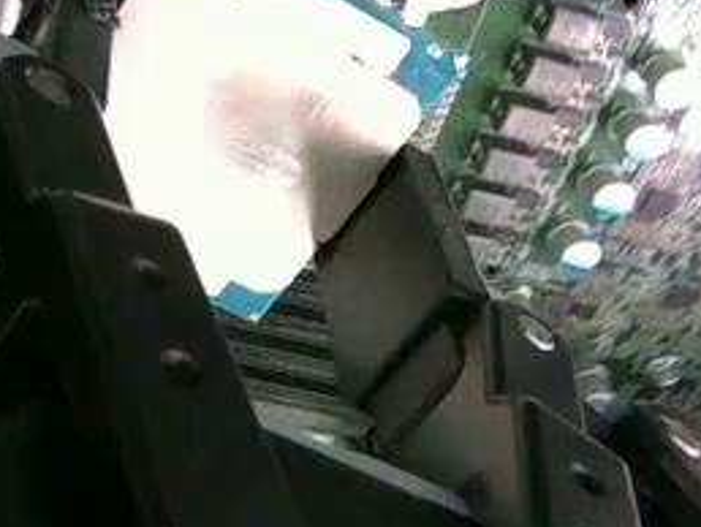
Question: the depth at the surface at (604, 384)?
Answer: approx. 27.1 cm

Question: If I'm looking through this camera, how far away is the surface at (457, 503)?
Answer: approx. 9.9 cm

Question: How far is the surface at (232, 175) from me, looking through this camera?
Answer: approx. 14.8 cm

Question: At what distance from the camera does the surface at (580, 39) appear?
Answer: approx. 21.0 cm

